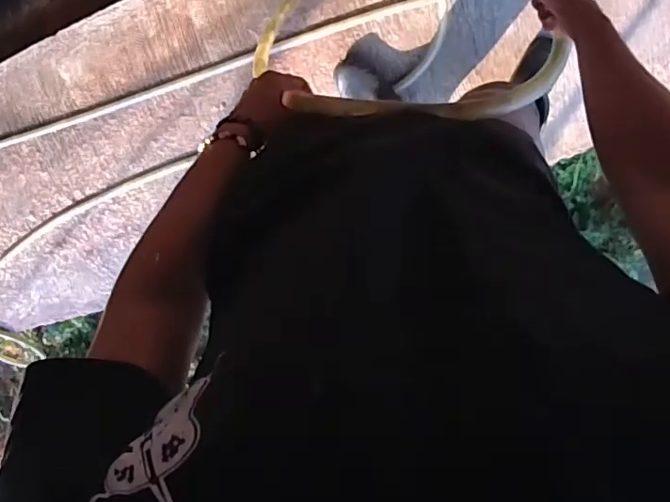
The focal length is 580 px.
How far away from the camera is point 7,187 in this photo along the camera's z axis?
146.8 cm

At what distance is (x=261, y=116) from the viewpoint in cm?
58.7

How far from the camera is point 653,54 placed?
4.237ft

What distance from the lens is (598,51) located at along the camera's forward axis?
44.2 centimetres

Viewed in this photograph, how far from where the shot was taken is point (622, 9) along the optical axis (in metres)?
1.234

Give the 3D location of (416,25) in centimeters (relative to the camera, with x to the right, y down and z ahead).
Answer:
(18.2, -50.5, 122.8)

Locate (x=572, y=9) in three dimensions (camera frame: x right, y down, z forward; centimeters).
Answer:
(23.0, -22.6, 48.9)

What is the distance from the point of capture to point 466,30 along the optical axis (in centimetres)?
124.9

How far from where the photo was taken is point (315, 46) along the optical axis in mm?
1280

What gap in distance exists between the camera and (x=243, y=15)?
4.129ft

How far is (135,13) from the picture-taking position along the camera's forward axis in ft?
4.121
